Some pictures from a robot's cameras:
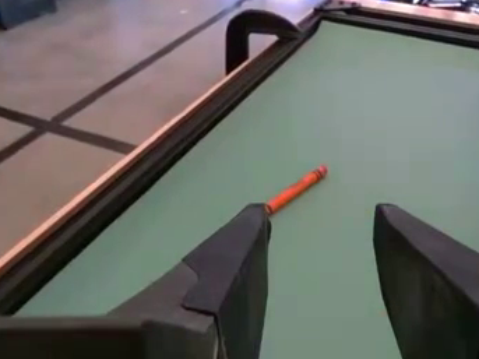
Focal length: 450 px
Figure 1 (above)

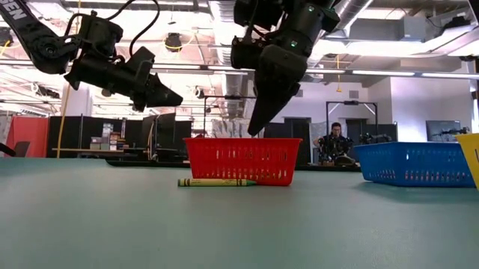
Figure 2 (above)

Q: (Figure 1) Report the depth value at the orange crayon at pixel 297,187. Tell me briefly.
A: Approximately 0.370 metres.
